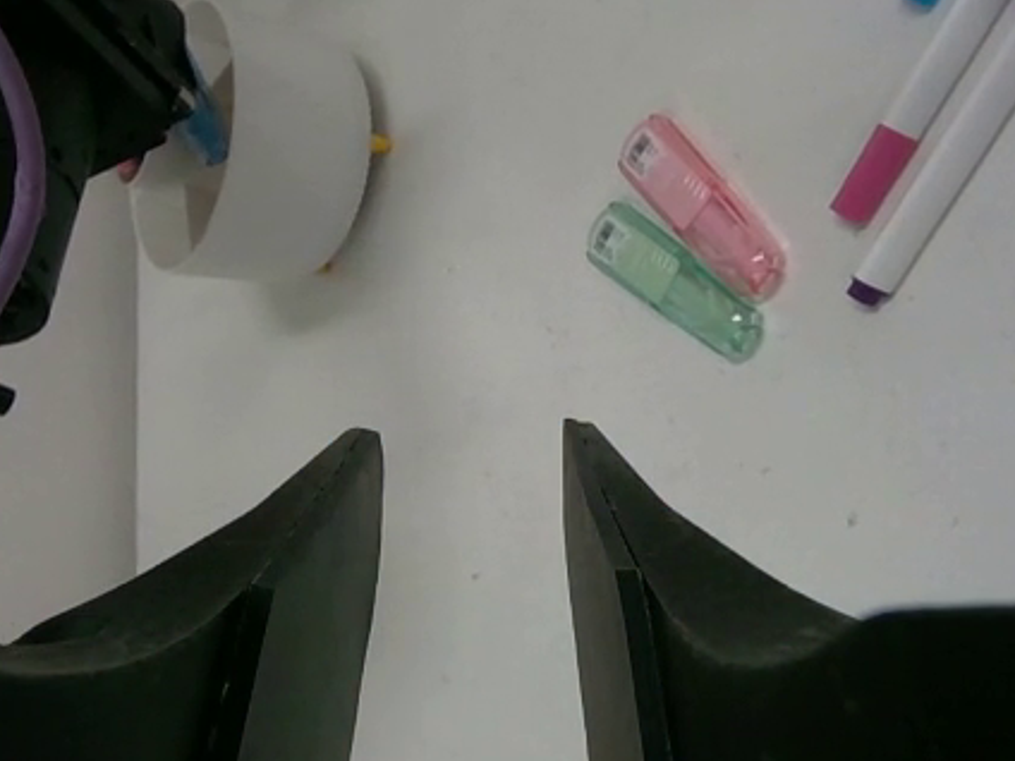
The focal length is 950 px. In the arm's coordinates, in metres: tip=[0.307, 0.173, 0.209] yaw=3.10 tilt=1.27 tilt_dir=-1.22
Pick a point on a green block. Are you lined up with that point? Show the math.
Green block: pixel (673, 281)
Spot straight below the gripper: (1004, 470)
Error right in the image ≈ -0.103 m
Error up in the image ≈ 0.074 m
Image right, in the arm's axes = (cos(yaw), sin(yaw)) = (cos(3.10), sin(3.10)) = (-0.999, 0.042)
Image up, in the arm's axes = (-sin(yaw), cos(yaw)) = (-0.042, -0.999)
Move = error right · image right + error up · image up = -0.103 · (-0.999, 0.042) + 0.074 · (-0.042, -0.999) = (0.100, -0.078) m
New position = tip + move = (0.307, 0.173) + (0.100, -0.078) = (0.407, 0.095) m
Length of the move = √(0.100² + (-0.078)²) = 0.127 m
Lined up (within 0.02 m)? 0.127 ≥ 0.02, so no
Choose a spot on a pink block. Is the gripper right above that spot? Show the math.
Pink block: pixel (697, 209)
Spot straight below the gripper: (1004, 470)
Error right in the image ≈ -0.088 m
Error up in the image ≈ 0.096 m
Image right, in the arm's axes = (cos(yaw), sin(yaw)) = (cos(3.10), sin(3.10)) = (-0.999, 0.042)
Image up, in the arm's axes = (-sin(yaw), cos(yaw)) = (-0.042, -0.999)
Move = error right · image right + error up · image up = -0.088 · (-0.999, 0.042) + 0.096 · (-0.042, -0.999) = (0.084, -0.100) m
New position = tip + move = (0.307, 0.173) + (0.084, -0.100) = (0.391, 0.073) m
Length of the move = √(0.084² + (-0.100)²) = 0.131 m
Lined up (within 0.02 m)? 0.131 ≥ 0.02, so no
